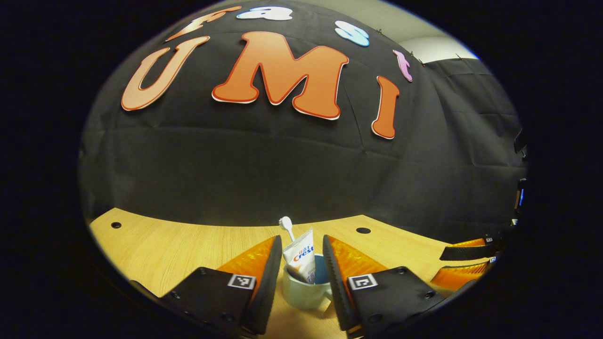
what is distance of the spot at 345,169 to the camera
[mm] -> 518 millimetres
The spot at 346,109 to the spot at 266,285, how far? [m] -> 0.522 metres
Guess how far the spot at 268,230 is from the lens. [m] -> 0.468 metres
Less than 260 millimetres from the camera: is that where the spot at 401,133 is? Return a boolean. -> false
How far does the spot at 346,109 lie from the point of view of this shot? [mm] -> 446 millimetres
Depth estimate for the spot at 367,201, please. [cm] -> 61.0 centimetres
